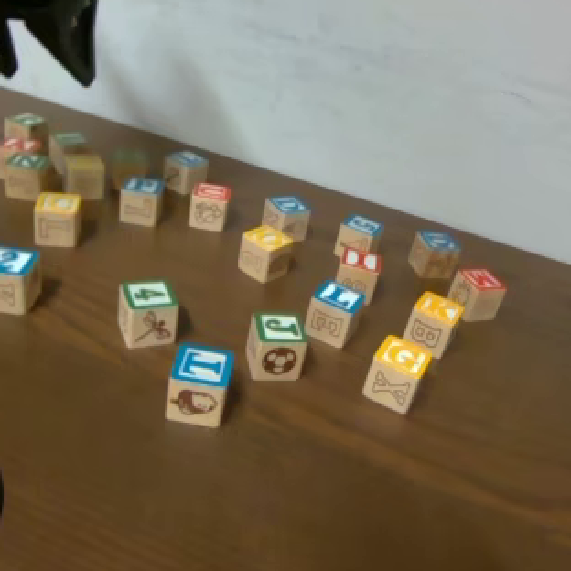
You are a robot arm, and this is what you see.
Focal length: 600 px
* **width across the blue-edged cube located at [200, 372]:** 2.9 cm
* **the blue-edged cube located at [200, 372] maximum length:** 4.2 cm
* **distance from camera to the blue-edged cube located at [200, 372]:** 31.5 cm
